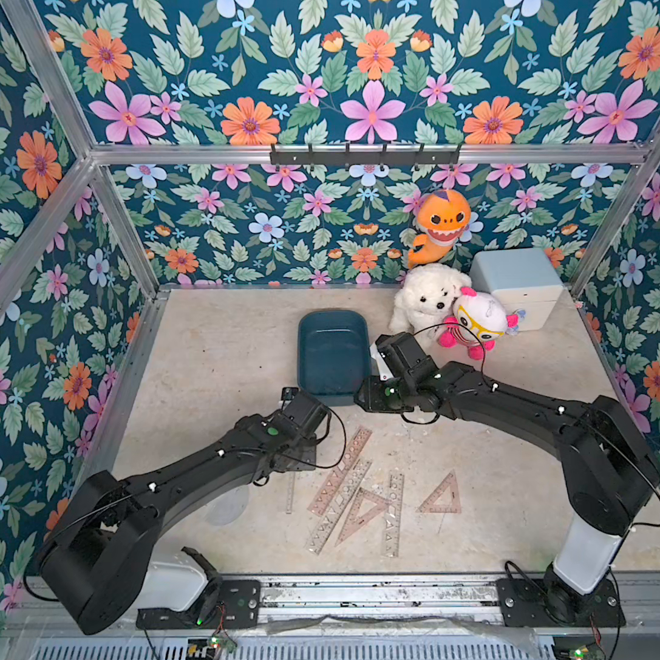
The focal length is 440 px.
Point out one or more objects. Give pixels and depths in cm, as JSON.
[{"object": "pink set square triangle", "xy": [353, 521], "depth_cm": 84.1}, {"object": "black hook rail", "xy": [311, 156], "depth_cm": 93.5}, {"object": "clear short ruler", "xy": [393, 516], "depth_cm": 84.7}, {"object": "small pink triangle ruler", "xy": [430, 506], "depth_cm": 86.1}, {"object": "orange dinosaur plush toy", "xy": [444, 216], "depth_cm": 98.0}]
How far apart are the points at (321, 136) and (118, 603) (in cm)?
86.0
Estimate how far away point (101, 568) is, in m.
0.420
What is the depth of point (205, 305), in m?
1.195
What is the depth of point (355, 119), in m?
0.913
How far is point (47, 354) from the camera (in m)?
0.861
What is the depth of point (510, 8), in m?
0.761
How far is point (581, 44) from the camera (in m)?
0.804
